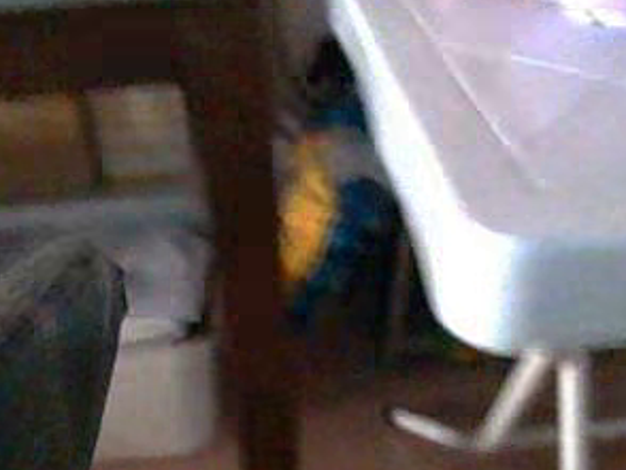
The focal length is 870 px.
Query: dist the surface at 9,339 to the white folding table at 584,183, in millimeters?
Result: ~240 mm
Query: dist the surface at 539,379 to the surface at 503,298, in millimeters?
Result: ~553 mm
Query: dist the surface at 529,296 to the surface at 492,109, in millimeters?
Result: ~118 mm
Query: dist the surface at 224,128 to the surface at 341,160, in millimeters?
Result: ~313 mm
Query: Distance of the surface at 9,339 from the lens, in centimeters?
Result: ~7.5 cm
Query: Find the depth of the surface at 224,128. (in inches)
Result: ~26.3 in
